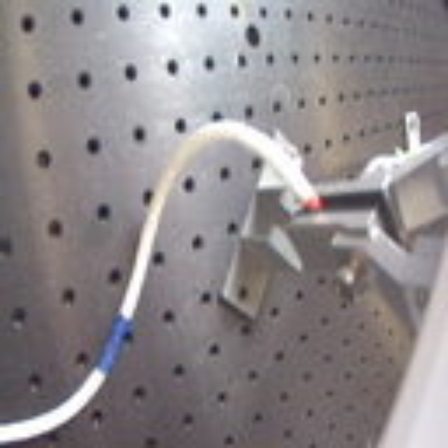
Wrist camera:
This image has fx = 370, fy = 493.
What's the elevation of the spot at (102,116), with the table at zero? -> 0.0 in
